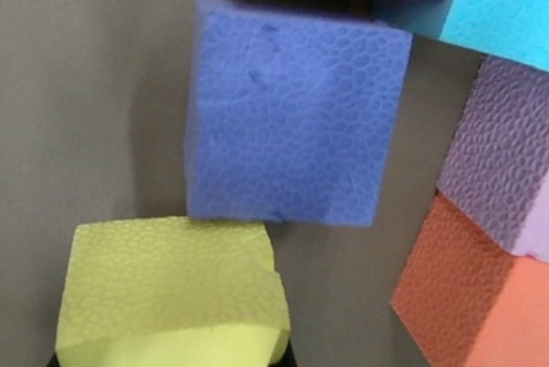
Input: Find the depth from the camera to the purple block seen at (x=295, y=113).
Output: 0.159 m
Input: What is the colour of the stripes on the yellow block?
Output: It has no stripes; it is plain yellow.
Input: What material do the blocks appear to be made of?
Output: Textured foam
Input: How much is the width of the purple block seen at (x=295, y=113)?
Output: 0.060 m
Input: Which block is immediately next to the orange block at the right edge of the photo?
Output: The purple block
